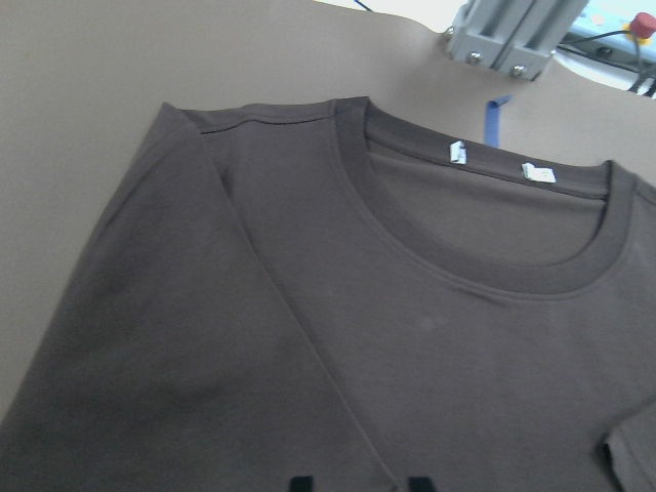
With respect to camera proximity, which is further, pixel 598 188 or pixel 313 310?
pixel 598 188

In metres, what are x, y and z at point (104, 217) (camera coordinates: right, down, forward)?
(-0.108, -0.015, 0.230)

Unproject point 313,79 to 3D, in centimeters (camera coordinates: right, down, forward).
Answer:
(-1.0, -10.7, 30.2)

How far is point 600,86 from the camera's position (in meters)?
0.358

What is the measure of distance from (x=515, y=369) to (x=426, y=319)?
1.94 inches

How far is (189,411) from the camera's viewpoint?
19.6cm

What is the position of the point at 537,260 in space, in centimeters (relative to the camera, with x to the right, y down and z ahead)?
(11.8, 0.7, 27.0)

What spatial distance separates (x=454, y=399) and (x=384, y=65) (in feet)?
0.716

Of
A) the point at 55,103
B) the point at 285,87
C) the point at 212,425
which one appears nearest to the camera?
the point at 212,425

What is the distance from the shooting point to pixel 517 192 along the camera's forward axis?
291 millimetres

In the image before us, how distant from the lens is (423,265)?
0.253m

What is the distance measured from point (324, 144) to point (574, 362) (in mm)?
179

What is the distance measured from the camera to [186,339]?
210 millimetres

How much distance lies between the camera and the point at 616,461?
0.727 feet

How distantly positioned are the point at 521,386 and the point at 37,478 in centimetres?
21.0

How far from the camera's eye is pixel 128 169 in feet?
0.803

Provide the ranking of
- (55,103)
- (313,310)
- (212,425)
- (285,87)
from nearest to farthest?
(212,425), (313,310), (55,103), (285,87)

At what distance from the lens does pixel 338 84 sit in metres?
0.304

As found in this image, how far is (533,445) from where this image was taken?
21.9 centimetres

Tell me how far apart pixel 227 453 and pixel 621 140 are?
326 mm

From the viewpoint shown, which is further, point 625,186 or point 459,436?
point 625,186

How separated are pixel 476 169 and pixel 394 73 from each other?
8.7 centimetres

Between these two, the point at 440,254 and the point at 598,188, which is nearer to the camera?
the point at 440,254
